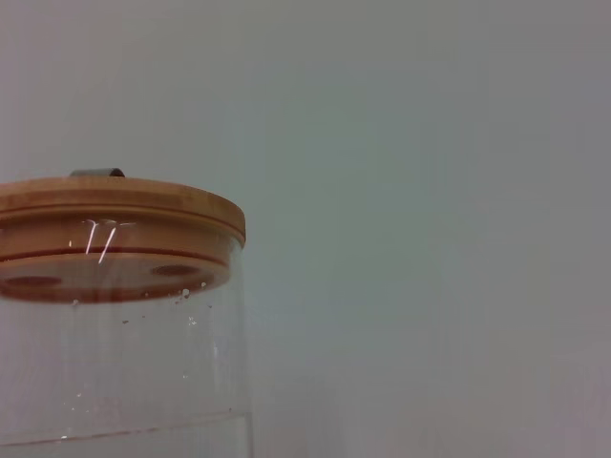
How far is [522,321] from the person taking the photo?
40.9 cm

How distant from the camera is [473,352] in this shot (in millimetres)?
413

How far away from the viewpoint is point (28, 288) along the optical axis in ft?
0.930

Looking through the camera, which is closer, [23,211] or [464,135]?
[23,211]

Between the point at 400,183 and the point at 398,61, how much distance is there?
0.305 feet

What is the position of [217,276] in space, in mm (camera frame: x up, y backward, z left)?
(-24, -306, 50)

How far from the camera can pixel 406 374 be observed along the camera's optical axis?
16.50 inches

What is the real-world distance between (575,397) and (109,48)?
0.445m

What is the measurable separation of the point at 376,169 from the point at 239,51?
5.77 inches

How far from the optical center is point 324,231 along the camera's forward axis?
1.438 ft

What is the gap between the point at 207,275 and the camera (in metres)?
0.300

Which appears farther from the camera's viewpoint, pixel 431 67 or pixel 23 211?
pixel 431 67

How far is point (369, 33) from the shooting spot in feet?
1.455

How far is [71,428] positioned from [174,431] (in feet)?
0.146

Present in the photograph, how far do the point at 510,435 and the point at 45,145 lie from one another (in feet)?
1.395

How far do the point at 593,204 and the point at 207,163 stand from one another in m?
0.286

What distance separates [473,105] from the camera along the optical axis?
42.5cm

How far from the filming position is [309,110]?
0.448 m

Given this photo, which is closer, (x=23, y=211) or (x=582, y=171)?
(x=23, y=211)

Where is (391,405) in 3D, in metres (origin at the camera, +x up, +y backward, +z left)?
(-0.126, -0.419, -0.058)

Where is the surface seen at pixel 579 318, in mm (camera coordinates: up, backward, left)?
(-60, -403, -185)
